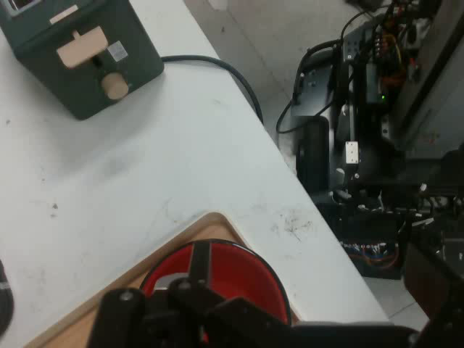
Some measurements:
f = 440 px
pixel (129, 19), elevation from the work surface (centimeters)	12.1
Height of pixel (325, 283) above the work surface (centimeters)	0.0
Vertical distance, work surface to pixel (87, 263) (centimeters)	0.0
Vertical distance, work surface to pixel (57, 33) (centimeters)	15.3
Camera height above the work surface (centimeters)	50.4
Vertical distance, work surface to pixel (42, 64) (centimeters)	13.0
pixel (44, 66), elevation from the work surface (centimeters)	12.5
